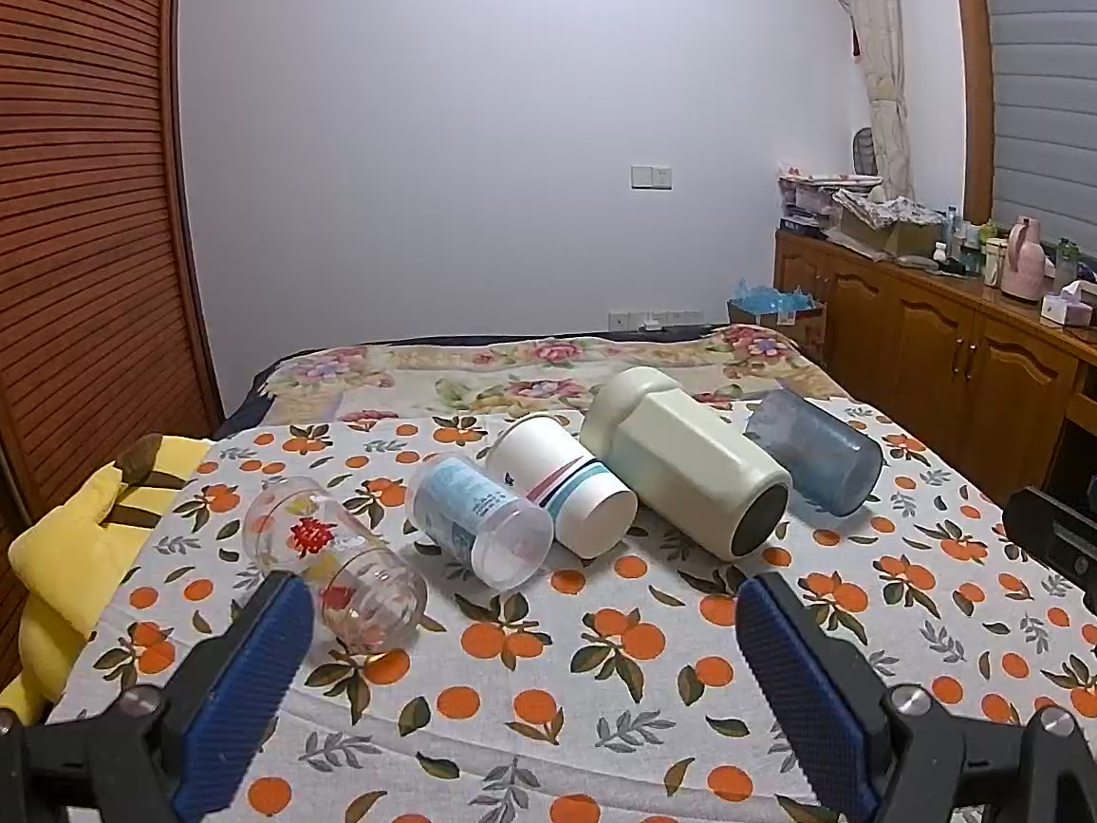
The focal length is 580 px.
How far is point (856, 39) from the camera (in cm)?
187.4
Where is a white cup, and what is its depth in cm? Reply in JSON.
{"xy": [591, 510], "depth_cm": 33.4}
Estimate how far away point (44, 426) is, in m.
0.633
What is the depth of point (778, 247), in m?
2.301
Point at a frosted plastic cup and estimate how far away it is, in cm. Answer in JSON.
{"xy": [481, 523], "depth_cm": 31.4}
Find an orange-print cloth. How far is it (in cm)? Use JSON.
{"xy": [555, 797], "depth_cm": 20.9}
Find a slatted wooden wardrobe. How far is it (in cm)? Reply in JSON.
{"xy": [65, 312], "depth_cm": 69.1}
